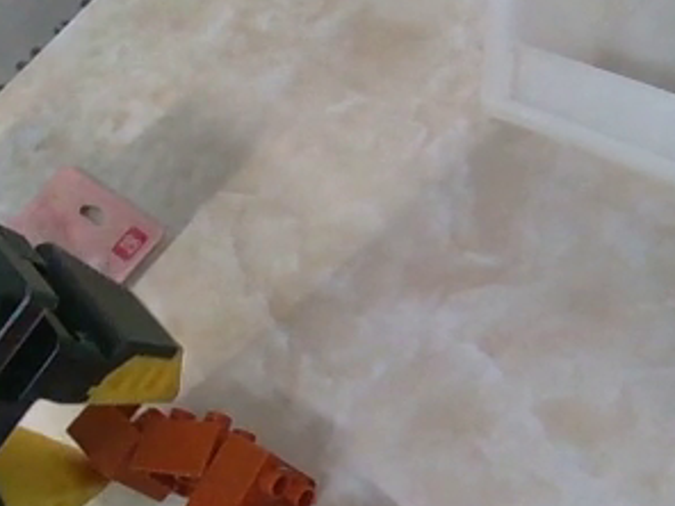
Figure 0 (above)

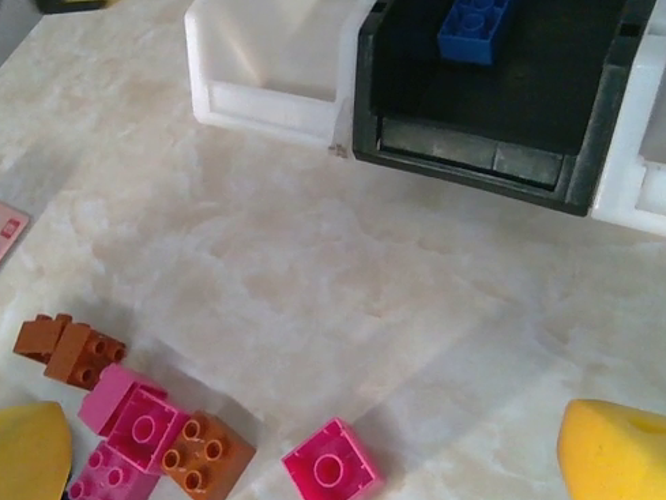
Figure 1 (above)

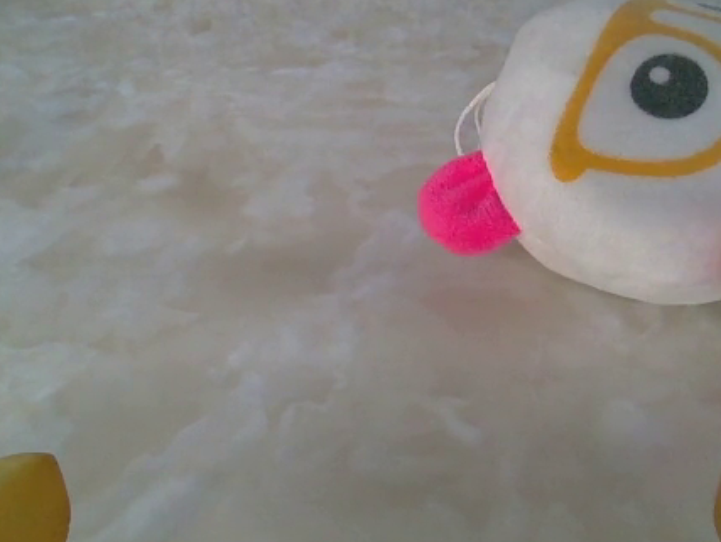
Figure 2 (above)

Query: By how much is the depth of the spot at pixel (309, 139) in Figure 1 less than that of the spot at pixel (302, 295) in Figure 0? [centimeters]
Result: 6.6 centimeters
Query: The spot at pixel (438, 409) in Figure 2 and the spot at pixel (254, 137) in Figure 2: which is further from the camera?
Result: The spot at pixel (254, 137) in Figure 2
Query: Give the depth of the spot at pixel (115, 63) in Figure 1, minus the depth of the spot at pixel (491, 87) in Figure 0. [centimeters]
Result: 12.8 centimeters
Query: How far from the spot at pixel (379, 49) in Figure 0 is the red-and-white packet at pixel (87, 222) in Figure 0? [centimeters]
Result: 16.2 centimeters
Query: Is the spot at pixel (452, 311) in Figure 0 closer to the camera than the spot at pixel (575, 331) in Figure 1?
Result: No
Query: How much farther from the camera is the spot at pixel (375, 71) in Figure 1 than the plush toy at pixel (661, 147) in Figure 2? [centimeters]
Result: 9.5 centimeters
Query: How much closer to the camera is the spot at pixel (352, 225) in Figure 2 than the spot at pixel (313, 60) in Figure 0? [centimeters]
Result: 18.9 centimeters
